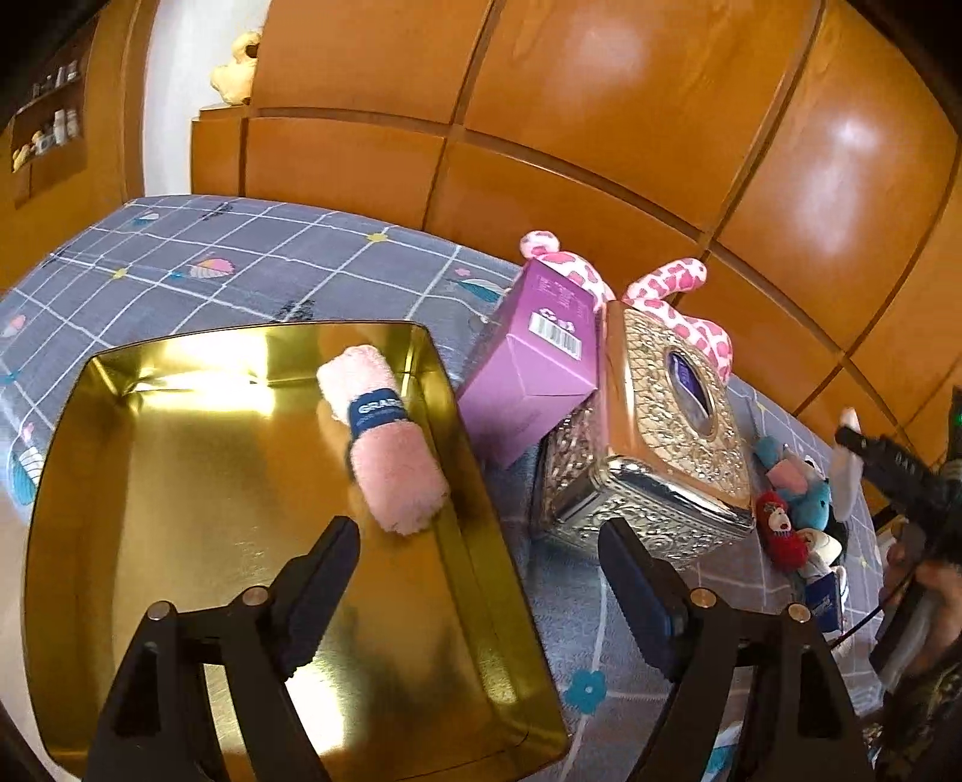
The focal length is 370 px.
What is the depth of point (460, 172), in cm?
42.3
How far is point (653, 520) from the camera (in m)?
0.17
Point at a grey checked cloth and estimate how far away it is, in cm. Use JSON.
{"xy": [342, 275], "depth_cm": 35.4}
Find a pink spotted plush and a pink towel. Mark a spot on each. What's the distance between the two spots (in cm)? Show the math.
Pink spotted plush: at (542, 245), depth ~ 29.3 cm
Pink towel: at (398, 476), depth ~ 18.7 cm
Gap in the image plane ~ 20.5 cm
Depth gap = 29.3 - 18.7 = 10.6 cm
Total distance = sqrt(gap in the image plane**2 + depth gap**2) = sqrt(20.5**2 + 10.6**2) = 23.1 cm
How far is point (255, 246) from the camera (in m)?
0.36
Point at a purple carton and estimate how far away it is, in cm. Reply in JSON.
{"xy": [533, 365], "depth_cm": 19.4}
